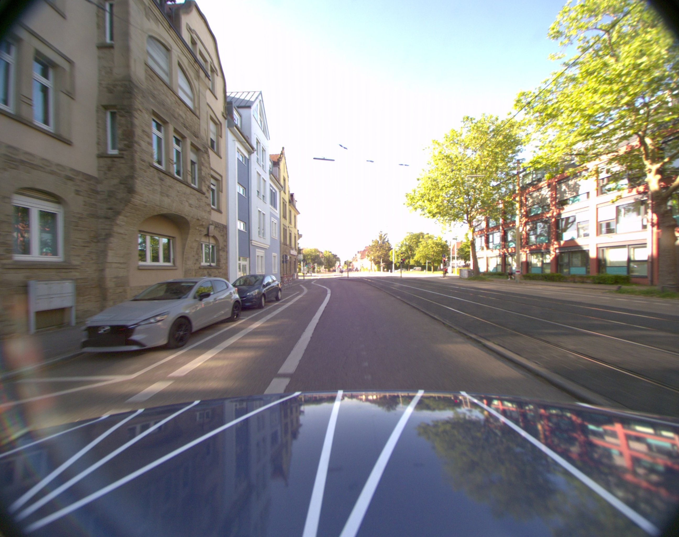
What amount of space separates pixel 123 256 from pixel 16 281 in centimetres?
262

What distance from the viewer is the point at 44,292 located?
6.15 m

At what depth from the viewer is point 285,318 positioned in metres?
8.50

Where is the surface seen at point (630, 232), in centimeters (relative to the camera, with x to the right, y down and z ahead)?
(2095, -282, 1722)

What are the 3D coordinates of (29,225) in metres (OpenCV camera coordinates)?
(-8.19, -1.20, 6.27)

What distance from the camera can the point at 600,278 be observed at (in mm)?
17617

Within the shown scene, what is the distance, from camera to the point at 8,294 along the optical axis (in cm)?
567

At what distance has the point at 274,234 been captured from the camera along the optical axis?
2665 centimetres

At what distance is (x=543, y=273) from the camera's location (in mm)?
23725

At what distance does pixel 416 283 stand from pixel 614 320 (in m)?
15.7

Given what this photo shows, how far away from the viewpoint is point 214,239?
14.9 m

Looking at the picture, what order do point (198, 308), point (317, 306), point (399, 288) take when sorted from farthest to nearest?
1. point (399, 288)
2. point (317, 306)
3. point (198, 308)

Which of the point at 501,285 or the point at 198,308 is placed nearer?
the point at 198,308

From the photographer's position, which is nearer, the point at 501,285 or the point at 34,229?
the point at 34,229

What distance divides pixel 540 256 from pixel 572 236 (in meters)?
4.39

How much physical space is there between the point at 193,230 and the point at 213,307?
6.77 metres

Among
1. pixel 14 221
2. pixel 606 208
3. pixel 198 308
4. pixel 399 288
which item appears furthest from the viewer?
pixel 606 208

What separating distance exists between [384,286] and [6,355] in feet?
54.0

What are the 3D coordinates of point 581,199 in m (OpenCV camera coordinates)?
(21.14, -6.30, 20.98)

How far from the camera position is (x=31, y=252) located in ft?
20.7

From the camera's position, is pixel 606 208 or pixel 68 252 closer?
pixel 68 252

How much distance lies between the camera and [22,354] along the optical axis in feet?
16.7

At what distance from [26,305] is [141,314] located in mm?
3882
